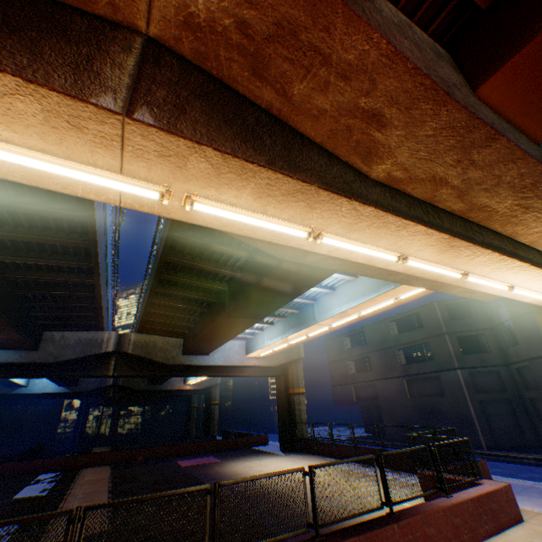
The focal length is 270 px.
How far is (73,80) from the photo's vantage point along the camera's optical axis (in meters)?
2.59

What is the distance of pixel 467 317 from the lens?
2486 cm

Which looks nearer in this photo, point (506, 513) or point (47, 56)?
point (47, 56)

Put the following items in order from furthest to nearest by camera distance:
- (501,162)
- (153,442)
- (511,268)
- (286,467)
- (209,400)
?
(209,400), (153,442), (286,467), (511,268), (501,162)

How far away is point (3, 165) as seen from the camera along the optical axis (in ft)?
10.3

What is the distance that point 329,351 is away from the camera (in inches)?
1474

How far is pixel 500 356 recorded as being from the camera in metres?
22.5

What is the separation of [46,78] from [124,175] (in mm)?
1088

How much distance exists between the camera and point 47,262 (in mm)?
10578

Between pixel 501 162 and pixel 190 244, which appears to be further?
pixel 190 244

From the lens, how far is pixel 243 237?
637cm

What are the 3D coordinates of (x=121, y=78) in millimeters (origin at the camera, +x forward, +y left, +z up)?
(2893, 1595, 2056)

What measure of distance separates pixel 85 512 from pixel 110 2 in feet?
24.1

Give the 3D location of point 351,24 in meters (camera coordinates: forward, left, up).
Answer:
(2.98, -0.89, 2.70)

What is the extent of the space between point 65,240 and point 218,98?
8917 millimetres

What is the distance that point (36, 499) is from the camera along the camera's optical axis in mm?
13602

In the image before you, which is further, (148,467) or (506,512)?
(148,467)

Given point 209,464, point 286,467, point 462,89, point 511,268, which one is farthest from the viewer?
point 209,464

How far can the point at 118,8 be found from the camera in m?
3.09

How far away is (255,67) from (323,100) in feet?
3.19

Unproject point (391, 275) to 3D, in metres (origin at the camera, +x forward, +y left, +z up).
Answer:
(8.09, -3.60, -0.14)

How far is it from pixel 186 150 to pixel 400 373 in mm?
30516

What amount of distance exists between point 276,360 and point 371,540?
19.2m
